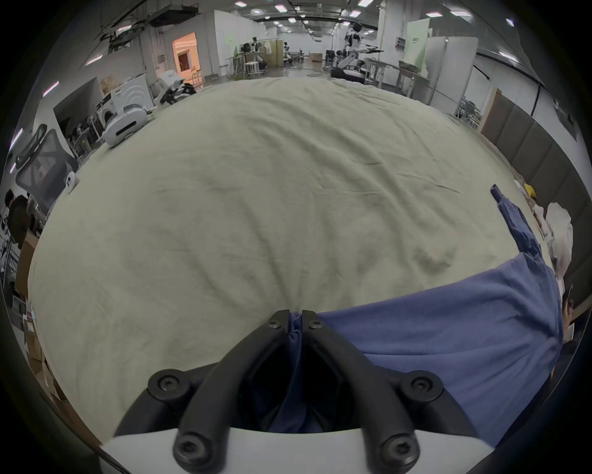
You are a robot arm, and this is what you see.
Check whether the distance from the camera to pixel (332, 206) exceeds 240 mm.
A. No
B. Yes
A
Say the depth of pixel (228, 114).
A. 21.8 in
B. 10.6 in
B
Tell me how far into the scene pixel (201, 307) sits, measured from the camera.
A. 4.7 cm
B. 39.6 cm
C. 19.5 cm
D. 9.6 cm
D
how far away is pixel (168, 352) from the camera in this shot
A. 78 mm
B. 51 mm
A
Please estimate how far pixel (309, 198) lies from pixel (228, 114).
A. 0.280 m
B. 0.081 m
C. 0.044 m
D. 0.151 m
A
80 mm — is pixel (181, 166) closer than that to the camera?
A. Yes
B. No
B
